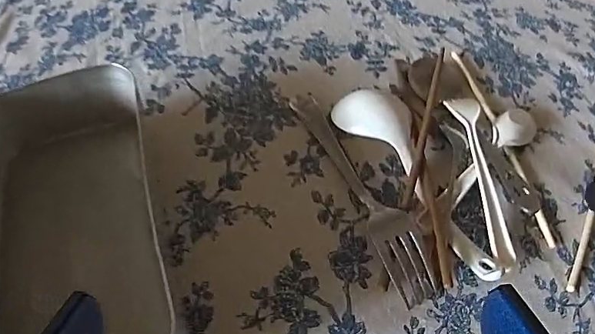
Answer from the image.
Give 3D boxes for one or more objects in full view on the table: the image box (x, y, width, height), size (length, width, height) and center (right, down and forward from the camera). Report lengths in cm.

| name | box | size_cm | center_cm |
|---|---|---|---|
| white ladle | [330, 89, 85, 86] | [6.7, 3.5, 2.5] | [5.6, -2.6, 31.4] |

